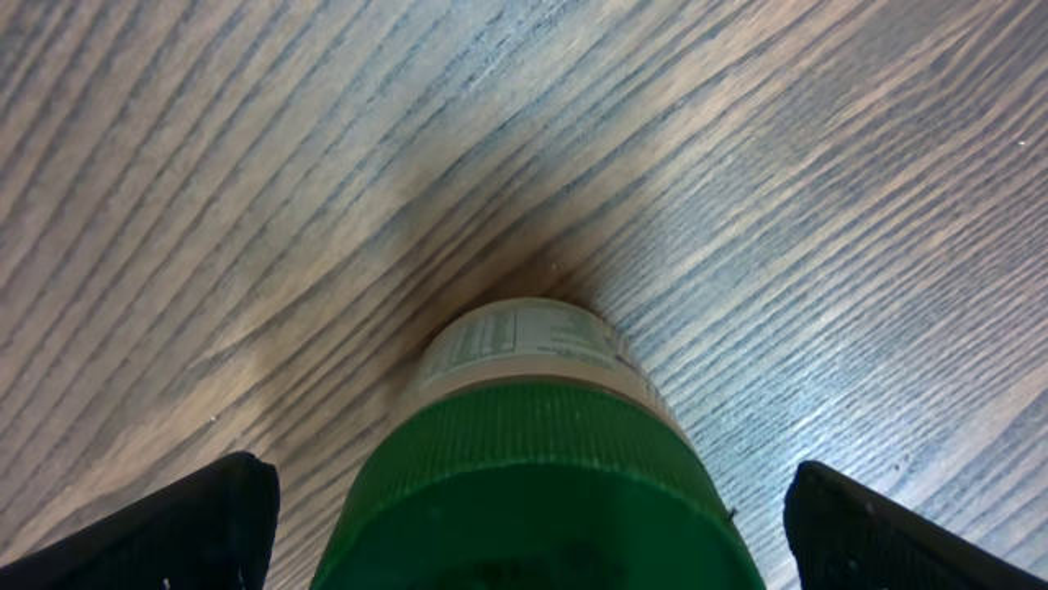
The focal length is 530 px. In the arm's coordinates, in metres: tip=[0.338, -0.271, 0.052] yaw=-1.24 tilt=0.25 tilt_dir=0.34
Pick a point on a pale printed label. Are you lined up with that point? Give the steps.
Pale printed label: pixel (521, 335)
Where the gripper would land: (522, 373)
Error right in the image ≈ -0.001 m
Error up in the image ≈ 0.022 m
Image right, in the arm's axes = (cos(yaw), sin(yaw)) = (cos(-1.24), sin(-1.24)) = (0.325, -0.946)
Image up, in the arm's axes = (-sin(yaw), cos(yaw)) = (0.946, 0.325)
Move = error right · image right + error up · image up = -0.001 · (0.325, -0.946) + 0.022 · (0.946, 0.325) = (0.020, 0.008) m
Target = tip + move = (0.338, -0.271) + (0.020, 0.008) = (0.358, -0.263) m
Distance to move = √(0.020² + 0.008²) = 0.022 m
Lined up (within 0.02 m)? 0.022 ≥ 0.02, so no
